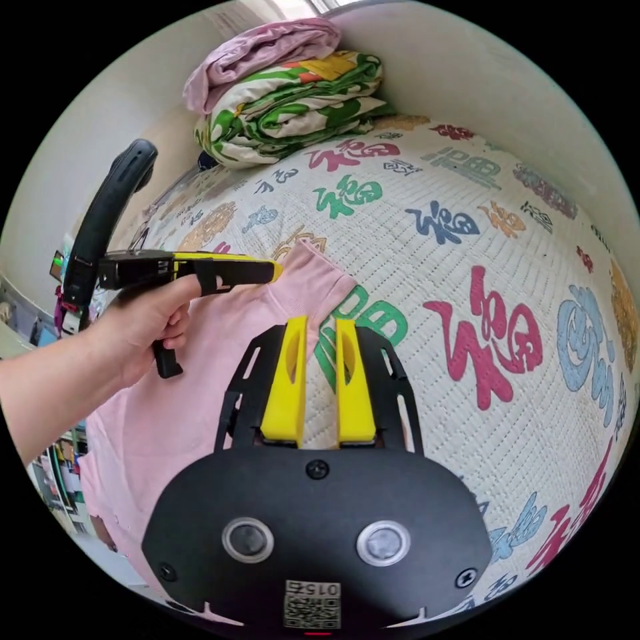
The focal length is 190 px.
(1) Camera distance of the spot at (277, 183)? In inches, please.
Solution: 13.7 in
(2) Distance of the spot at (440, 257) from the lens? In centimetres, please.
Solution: 18.2 cm
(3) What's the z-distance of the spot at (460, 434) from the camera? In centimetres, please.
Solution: 11.9 cm
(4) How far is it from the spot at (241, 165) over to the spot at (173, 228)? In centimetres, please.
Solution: 32.0 cm
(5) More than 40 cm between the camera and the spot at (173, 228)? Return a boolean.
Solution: True
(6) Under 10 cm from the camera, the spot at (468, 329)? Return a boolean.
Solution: False
